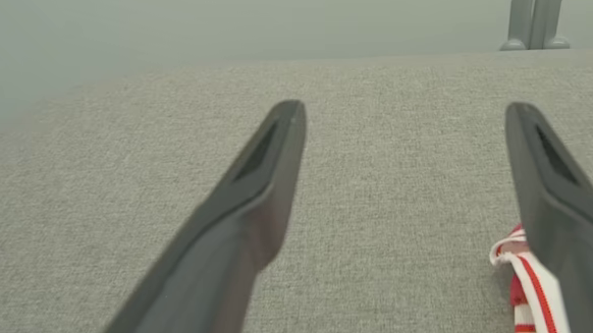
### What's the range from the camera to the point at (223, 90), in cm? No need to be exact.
Somewhere near 42 centimeters.

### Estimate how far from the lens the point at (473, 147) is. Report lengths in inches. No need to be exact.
Roughly 12 inches from the viewpoint.

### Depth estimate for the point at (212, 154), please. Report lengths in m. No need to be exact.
Around 0.34 meters.

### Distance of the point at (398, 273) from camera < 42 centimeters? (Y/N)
Y

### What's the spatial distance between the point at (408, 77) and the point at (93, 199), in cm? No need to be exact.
Approximately 24 centimeters.

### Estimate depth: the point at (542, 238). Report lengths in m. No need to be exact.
Maybe 0.08 meters.

